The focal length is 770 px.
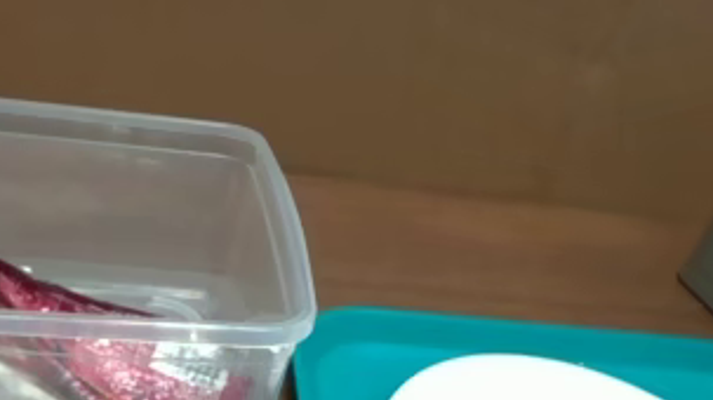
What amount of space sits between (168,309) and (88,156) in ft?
0.303

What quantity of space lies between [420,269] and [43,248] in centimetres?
25.0

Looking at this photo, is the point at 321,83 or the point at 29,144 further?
the point at 321,83

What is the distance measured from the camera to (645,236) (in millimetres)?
664

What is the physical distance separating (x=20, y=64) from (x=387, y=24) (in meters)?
0.279

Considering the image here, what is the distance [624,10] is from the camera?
620 mm

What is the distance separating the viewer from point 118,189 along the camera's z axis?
0.388 meters

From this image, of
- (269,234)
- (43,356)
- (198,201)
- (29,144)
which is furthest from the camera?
(198,201)

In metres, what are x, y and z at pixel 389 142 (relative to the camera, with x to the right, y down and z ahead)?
(0.025, -0.046, 0.637)

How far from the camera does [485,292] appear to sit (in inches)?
20.35

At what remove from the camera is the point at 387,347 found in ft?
1.406

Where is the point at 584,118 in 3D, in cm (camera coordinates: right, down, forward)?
(18.3, -6.4, 65.5)

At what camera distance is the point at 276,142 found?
0.623 metres

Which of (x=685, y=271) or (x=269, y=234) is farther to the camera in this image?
(x=685, y=271)

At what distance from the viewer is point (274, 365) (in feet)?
0.793

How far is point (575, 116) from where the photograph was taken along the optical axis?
2.142ft

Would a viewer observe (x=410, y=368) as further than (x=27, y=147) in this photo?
Yes

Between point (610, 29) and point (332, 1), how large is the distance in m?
0.216

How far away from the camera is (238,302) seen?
0.380 m

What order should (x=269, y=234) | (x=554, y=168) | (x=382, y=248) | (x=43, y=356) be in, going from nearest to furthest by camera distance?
1. (x=43, y=356)
2. (x=269, y=234)
3. (x=382, y=248)
4. (x=554, y=168)

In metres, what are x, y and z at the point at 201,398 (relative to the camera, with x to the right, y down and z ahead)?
(-0.051, 0.065, 0.244)

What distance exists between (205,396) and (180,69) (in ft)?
1.276

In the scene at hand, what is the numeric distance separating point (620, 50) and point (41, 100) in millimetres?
452
